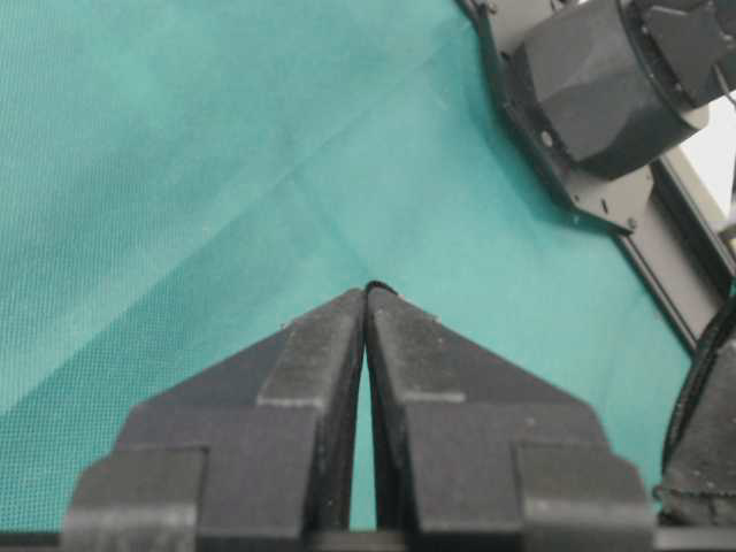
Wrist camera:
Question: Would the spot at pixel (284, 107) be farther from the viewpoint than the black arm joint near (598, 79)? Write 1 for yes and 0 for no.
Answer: 0

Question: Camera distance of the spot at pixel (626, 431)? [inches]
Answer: 20.2

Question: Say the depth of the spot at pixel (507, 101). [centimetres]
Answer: 52.9

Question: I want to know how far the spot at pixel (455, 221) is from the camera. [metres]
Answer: 0.454

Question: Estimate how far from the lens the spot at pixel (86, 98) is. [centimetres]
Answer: 29.4

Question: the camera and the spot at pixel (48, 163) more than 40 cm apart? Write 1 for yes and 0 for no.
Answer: 0

